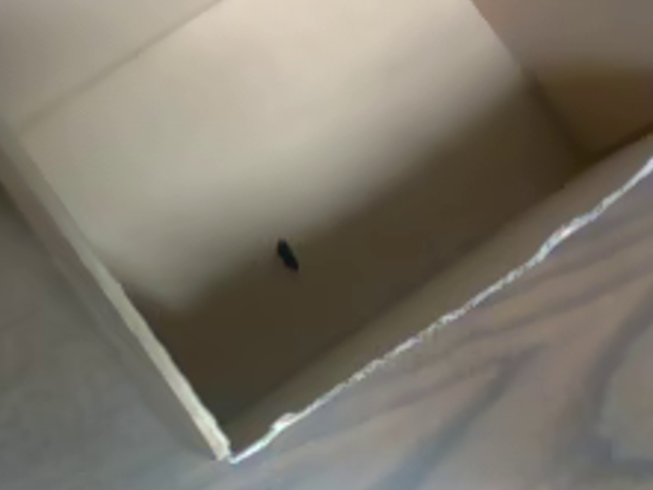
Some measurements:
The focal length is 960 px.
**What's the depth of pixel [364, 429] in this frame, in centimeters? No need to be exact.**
35 cm

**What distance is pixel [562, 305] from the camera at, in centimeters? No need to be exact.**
37 cm

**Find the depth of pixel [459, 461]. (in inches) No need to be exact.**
14 in

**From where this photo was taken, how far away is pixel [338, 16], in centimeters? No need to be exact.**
38 cm

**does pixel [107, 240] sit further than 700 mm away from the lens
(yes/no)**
no

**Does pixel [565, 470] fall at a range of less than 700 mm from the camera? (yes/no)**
yes

